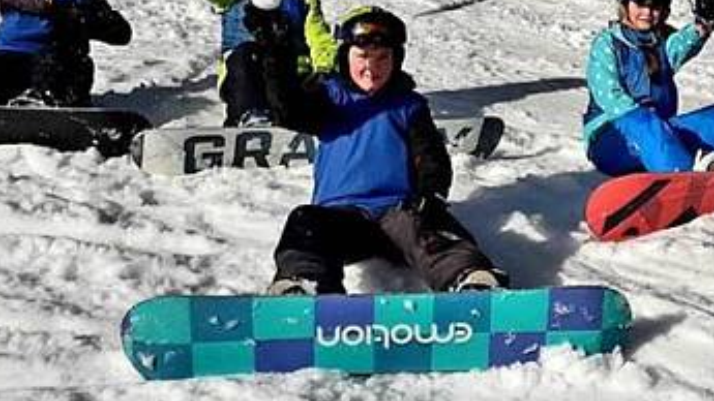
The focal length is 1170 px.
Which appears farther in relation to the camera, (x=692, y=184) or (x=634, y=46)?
(x=634, y=46)

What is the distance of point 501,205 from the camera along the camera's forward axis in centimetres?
582

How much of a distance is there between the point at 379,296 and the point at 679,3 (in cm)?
1073

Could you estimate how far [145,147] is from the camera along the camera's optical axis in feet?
20.3

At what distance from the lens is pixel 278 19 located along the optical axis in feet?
14.7

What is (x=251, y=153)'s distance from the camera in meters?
6.44

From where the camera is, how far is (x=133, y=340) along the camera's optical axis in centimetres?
364

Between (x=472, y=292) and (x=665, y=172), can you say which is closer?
(x=472, y=292)

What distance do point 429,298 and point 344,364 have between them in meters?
0.34

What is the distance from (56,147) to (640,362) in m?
3.75

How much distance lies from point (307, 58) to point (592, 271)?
303cm

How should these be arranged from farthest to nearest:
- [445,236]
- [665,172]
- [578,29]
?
1. [578,29]
2. [665,172]
3. [445,236]

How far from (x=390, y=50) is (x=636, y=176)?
1239mm

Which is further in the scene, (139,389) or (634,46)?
(634,46)

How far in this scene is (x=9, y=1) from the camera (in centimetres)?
739

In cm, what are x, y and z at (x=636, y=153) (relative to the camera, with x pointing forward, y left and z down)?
(584, -142, -23)

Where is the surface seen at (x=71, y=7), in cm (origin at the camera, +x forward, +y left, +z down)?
(734, 170, -118)

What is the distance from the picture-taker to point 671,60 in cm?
621

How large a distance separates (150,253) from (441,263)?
1356 mm

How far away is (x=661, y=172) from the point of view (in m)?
5.45

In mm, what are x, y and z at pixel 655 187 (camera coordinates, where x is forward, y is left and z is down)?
(5061, -1316, -55)

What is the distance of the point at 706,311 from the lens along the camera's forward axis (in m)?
4.28

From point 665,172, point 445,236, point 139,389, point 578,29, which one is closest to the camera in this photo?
point 139,389
